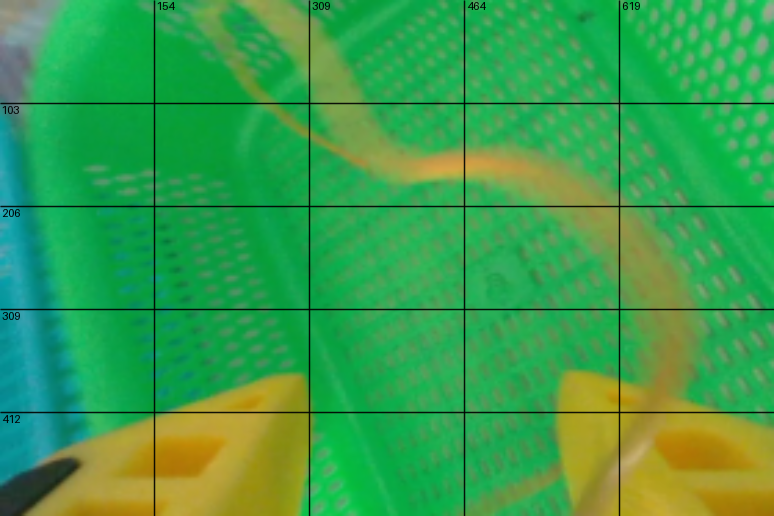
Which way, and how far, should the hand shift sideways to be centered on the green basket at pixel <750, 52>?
93 millimeters right
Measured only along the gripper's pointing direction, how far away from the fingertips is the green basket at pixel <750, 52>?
approximately 87 millimeters
